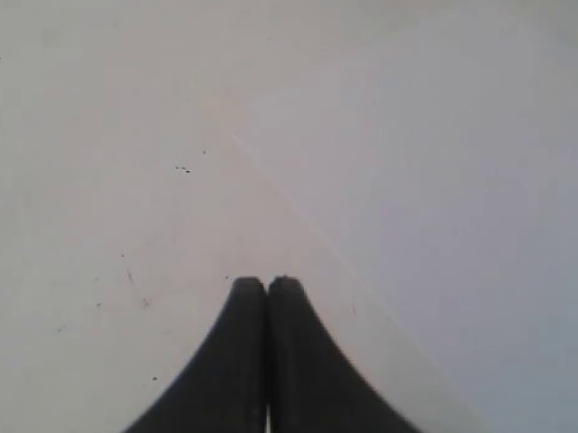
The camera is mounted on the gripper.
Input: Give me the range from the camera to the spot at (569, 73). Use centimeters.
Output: 35.3 centimeters
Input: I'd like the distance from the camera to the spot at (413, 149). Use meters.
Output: 0.309 meters
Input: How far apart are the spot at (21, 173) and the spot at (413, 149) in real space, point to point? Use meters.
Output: 0.199 meters
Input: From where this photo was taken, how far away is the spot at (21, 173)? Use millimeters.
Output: 304 millimeters
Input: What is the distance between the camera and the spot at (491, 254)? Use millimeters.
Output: 270 millimeters
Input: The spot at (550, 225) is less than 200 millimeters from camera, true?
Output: no
